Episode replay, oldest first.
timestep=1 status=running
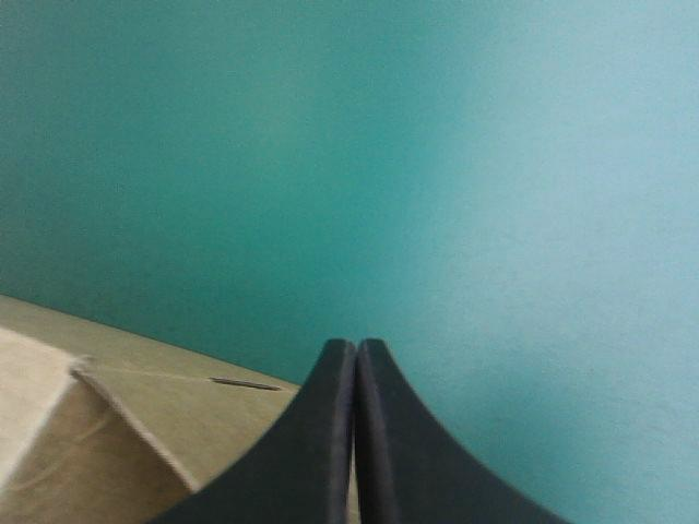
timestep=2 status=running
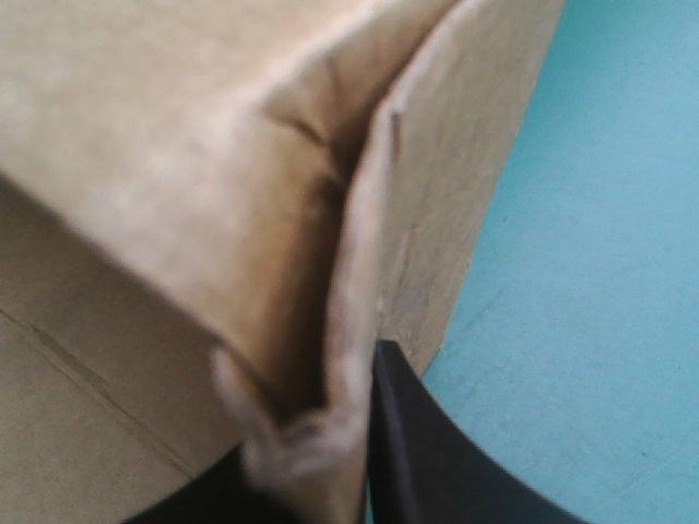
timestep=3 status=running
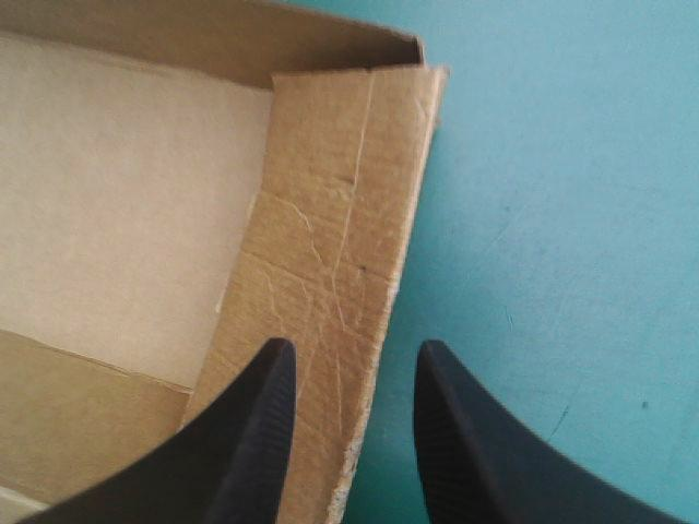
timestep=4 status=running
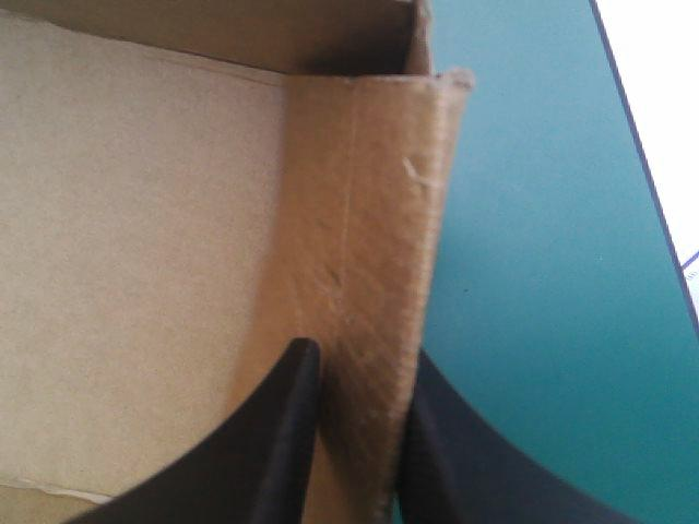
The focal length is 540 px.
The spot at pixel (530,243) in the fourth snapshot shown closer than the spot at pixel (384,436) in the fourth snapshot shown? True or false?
False.
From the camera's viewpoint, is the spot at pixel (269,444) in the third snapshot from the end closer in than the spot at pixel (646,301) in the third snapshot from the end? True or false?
True.
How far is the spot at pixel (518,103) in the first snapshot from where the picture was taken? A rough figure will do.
Roughly 30 centimetres.
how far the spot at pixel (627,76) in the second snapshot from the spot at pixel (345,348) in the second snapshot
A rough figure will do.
~28 centimetres
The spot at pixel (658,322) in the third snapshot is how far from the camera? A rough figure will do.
About 27 centimetres from the camera.
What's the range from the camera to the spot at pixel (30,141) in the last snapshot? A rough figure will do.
Roughly 20 centimetres.
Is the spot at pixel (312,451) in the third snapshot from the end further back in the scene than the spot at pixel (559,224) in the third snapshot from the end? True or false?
False.
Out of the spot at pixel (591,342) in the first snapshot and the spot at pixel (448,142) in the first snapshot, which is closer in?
The spot at pixel (591,342) in the first snapshot is the nearer one.
